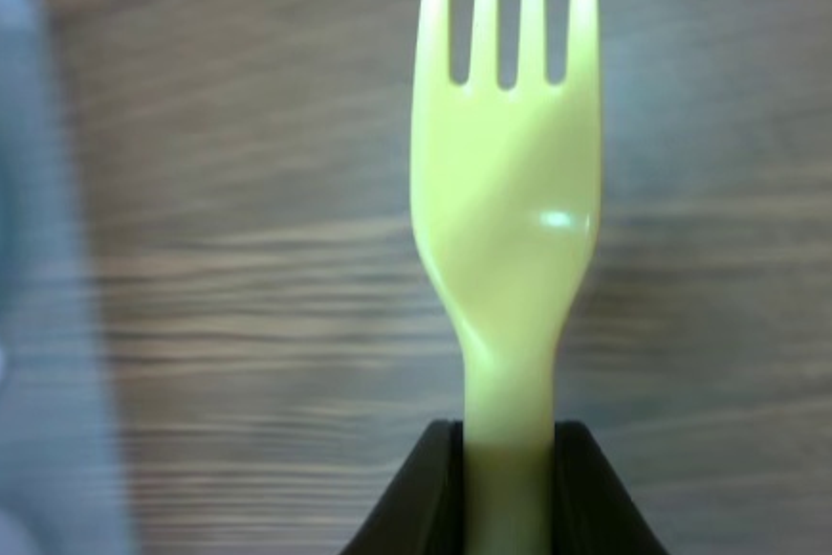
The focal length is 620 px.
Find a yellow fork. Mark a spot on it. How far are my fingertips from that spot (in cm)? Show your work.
Where the fingertips would meet: pixel (502, 459), depth ≈ 9.5 cm
Yellow fork: pixel (505, 144), depth ≈ 9.8 cm
Ahead = object depth - fingertip depth = 9.8 - 9.5 = 0.3 cm
Right of the fingertips ≈ 0.1 cm
Down from the fingertips ≈ -4.9 cm
Total distance = √(ahead² + right² + down²) = √(0.3² + 0.1² + (-4.9)²) = 4.9 cm
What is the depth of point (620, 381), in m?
0.222
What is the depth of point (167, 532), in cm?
24.7
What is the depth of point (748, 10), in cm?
21.1
